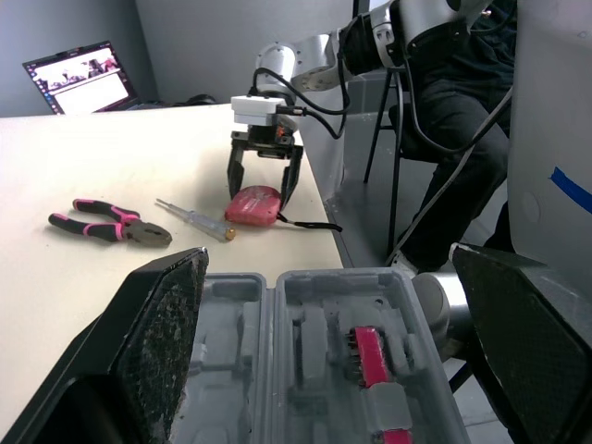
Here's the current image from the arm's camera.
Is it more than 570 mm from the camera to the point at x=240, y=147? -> no
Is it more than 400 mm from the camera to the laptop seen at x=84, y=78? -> yes
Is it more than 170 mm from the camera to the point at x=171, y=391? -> no
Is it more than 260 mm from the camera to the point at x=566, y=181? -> no
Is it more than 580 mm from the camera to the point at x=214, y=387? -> no
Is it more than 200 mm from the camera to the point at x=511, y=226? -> yes
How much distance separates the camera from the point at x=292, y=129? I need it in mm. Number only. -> 405
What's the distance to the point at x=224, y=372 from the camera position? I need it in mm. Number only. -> 257
